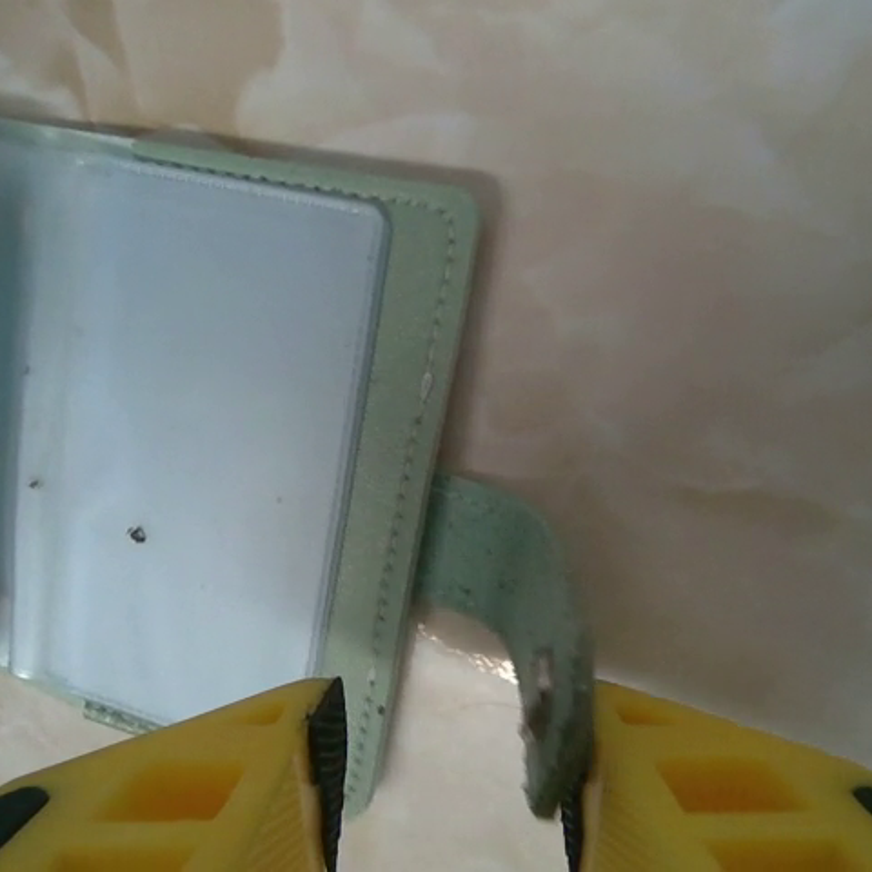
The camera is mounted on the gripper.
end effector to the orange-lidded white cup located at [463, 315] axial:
not in the image
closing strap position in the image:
[502, 565]
